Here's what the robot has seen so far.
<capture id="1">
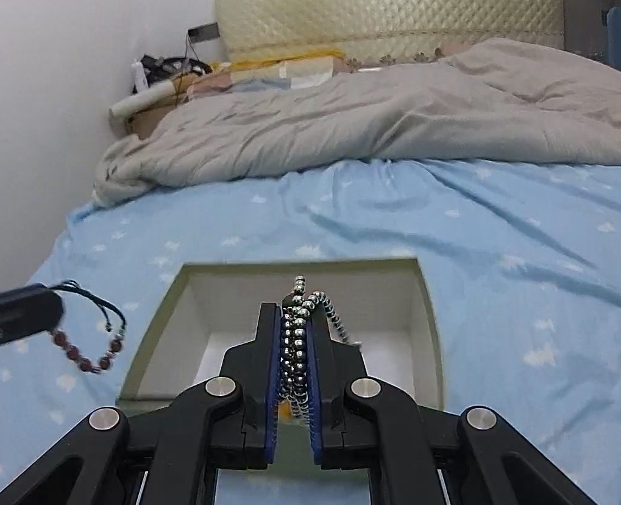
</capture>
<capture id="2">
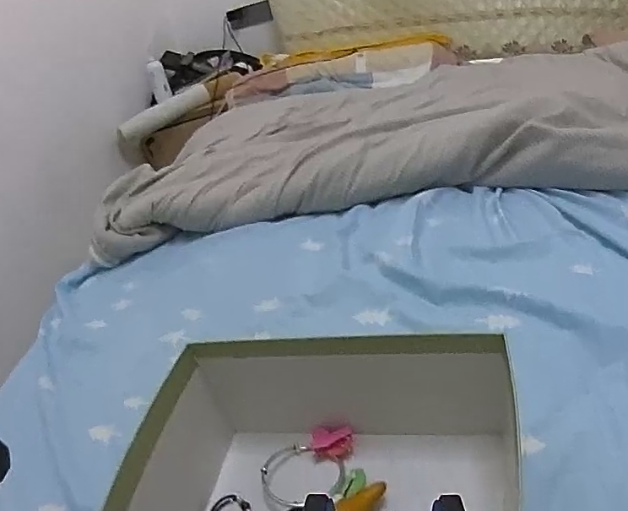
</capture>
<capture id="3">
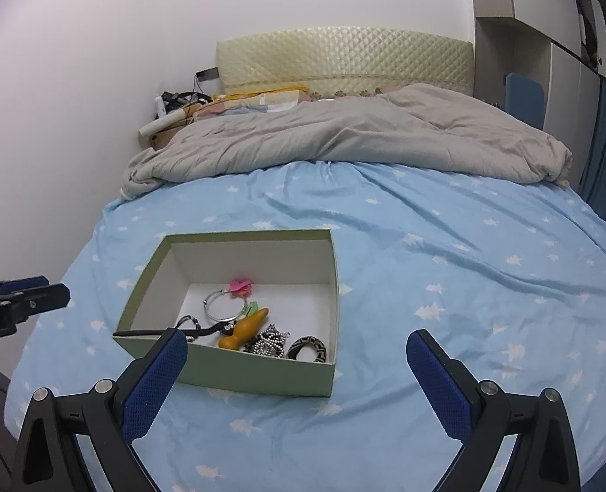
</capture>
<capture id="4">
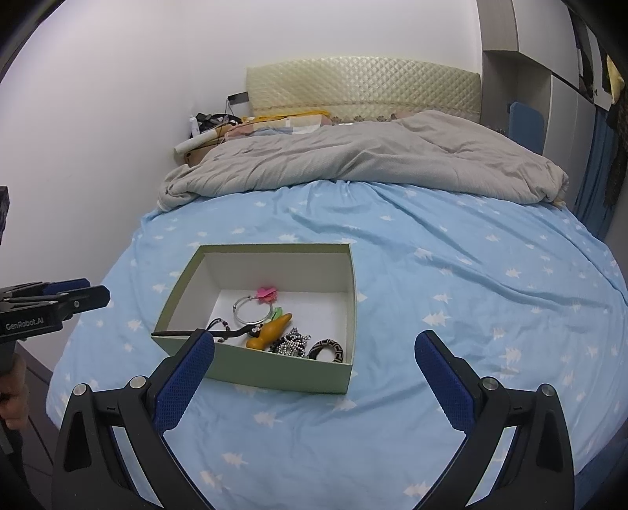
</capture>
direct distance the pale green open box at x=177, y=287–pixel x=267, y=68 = 175.4 cm
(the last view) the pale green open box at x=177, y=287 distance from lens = 30.6 cm
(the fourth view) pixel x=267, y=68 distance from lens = 130.0 cm
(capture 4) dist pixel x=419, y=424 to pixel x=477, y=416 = 25.6 cm
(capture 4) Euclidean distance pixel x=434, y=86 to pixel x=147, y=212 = 208.2 cm
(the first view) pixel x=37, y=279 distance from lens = 57.4 cm
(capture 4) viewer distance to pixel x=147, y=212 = 117.3 cm
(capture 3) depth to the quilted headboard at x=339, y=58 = 136.5 cm
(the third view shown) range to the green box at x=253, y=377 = 23.9 cm
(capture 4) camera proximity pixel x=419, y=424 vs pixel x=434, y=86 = Pixel x=419, y=424
